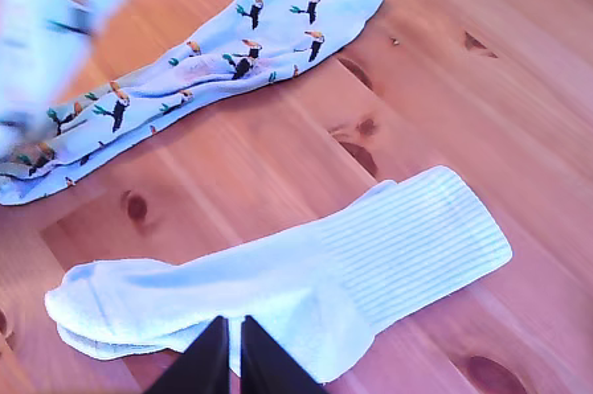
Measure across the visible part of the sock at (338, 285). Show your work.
True size: about 22.7 cm
Opposite edges: (91, 354), (505, 240)
Size in pixels = sqrt((505 - 91)^2 + (354 - 240)^2) = 429 px
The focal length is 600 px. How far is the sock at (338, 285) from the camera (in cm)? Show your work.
Distance from the camera = focal length * true size / size in pixels = 600 * 22.7 / 429 = 31.7 cm
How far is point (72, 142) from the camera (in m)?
0.366
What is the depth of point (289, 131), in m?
0.388
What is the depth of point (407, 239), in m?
0.331
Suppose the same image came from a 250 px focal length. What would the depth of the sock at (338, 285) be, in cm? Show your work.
Distance from the camera = focal length * true size / size in pixels = 250 * 22.7 / 429 = 13.2 cm
